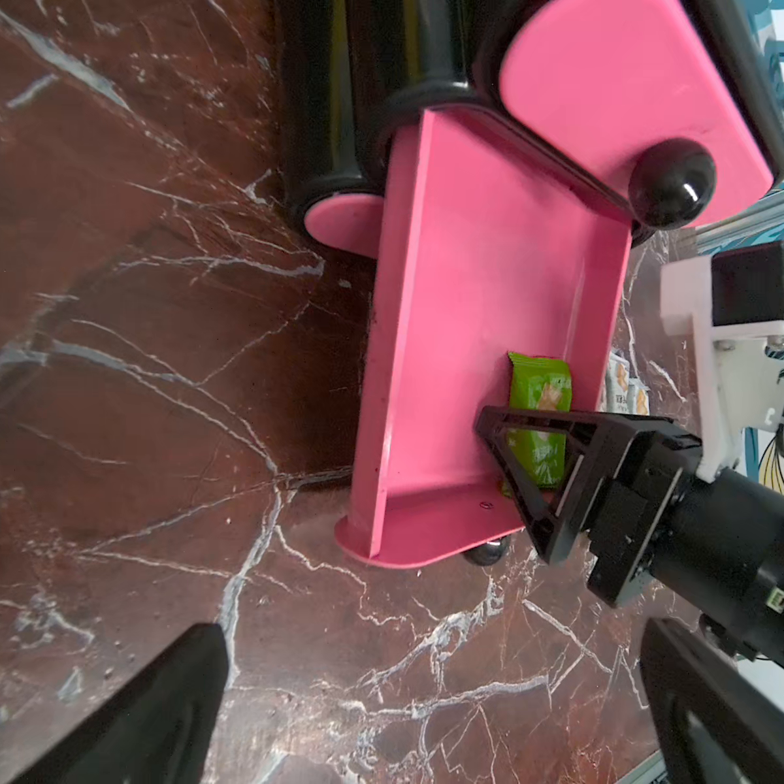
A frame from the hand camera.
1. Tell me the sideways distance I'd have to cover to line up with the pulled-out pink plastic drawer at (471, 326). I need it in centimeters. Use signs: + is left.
-2.0
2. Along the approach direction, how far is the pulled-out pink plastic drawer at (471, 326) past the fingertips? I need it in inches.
6.1
